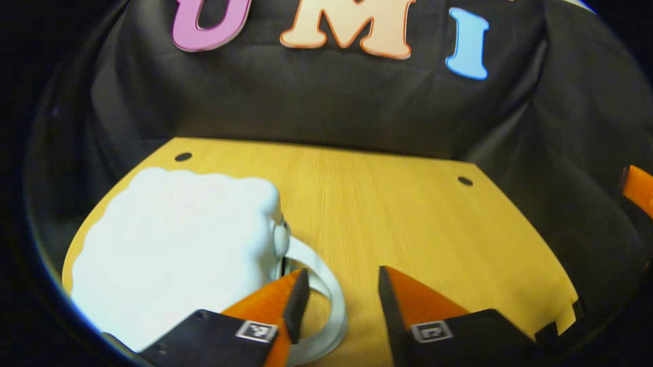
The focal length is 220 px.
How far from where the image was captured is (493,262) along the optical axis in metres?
0.310

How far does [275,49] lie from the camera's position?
439 millimetres

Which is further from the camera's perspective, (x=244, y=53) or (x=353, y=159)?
(x=353, y=159)

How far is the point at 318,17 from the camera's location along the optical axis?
38.6 centimetres

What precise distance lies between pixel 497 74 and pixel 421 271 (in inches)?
28.37

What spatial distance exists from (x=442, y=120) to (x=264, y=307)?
2.295 ft

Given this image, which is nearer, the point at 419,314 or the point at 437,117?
the point at 419,314

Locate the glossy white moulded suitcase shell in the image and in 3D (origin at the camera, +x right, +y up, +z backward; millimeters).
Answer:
[178, 251], at (-105, -53, -119)

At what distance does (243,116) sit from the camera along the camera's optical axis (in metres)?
0.565

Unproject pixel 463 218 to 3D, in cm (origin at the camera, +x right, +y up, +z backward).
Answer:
(31.5, -9.4, -42.7)

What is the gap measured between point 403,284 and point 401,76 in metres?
0.582

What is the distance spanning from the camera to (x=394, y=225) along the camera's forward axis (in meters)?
0.397

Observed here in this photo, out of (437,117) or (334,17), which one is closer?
(334,17)

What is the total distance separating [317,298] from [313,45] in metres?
0.592

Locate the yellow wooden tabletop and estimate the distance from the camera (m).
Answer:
(388,216), 0.419 m

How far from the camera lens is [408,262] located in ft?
1.050

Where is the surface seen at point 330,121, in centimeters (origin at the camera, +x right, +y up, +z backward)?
(1.0, 19.9, -59.4)

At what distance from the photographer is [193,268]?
0.368ft

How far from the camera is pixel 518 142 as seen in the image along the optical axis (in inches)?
24.06
